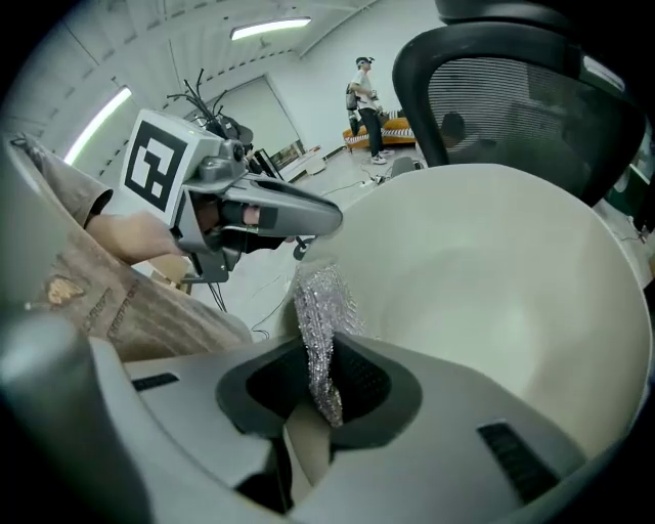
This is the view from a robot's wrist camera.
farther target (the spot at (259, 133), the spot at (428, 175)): the spot at (259, 133)
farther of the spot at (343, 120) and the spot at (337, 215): the spot at (343, 120)
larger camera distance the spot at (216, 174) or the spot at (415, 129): the spot at (415, 129)
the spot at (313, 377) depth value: 9.7 cm
